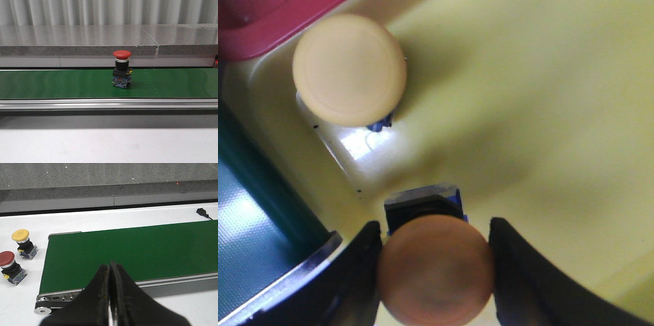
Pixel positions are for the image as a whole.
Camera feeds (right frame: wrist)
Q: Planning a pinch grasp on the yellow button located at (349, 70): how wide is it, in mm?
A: 39 millimeters
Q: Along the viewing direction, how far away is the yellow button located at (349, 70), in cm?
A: 11.8 centimeters
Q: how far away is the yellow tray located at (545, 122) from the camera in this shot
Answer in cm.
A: 20.3 centimeters
